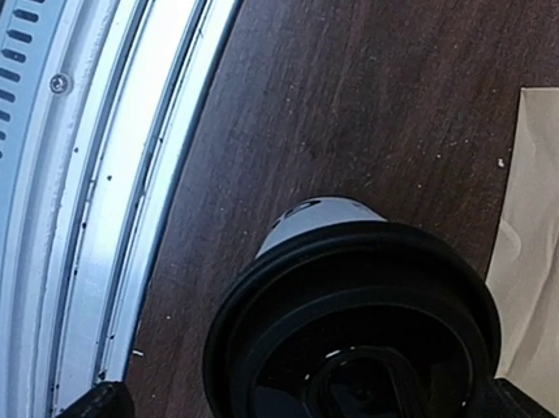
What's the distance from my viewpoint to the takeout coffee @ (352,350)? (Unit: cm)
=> About 10.2 cm
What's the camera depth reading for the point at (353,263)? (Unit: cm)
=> About 10.5 cm
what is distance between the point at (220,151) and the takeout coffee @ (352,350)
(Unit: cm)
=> About 13.6 cm
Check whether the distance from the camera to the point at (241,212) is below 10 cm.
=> No
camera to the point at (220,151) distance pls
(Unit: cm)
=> About 21.4 cm
